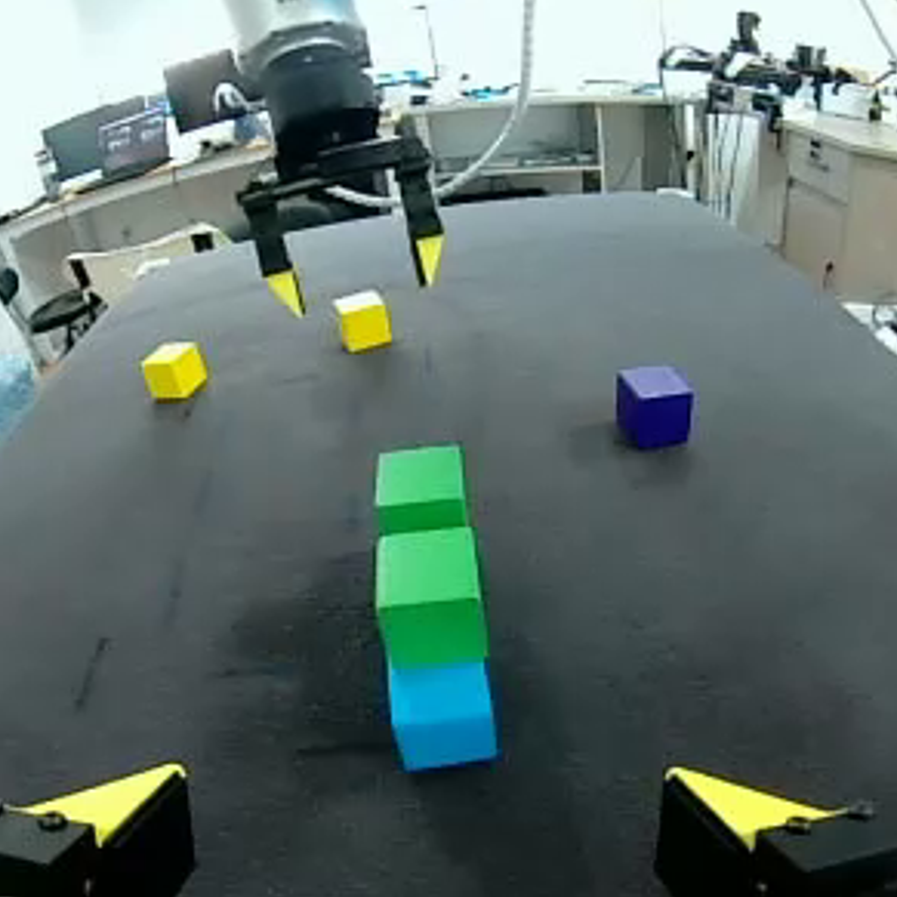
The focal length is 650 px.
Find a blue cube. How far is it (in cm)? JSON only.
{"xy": [442, 710], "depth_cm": 19.0}
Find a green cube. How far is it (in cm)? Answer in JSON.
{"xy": [430, 618], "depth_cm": 18.6}
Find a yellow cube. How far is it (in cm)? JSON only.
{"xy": [177, 371], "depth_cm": 41.6}
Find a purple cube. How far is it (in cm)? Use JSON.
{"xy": [655, 402], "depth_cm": 29.7}
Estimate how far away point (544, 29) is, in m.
2.14
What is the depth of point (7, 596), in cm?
30.0
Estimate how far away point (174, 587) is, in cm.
28.8
